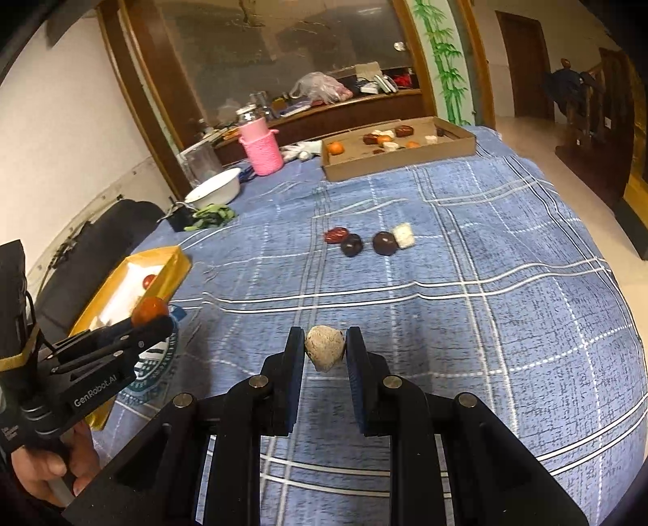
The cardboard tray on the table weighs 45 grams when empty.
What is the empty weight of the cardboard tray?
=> 45 grams
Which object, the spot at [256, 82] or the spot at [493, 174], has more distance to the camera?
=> spot at [256, 82]
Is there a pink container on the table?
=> Yes, a pink container stands near the back edge of the table.
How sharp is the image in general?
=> Fairly sharp and clear
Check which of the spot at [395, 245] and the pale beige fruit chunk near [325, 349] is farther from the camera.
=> spot at [395, 245]
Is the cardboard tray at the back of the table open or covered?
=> The cardboard tray is open at the top.
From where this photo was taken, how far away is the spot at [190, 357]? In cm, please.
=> 22.6
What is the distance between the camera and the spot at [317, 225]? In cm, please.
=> 32.2
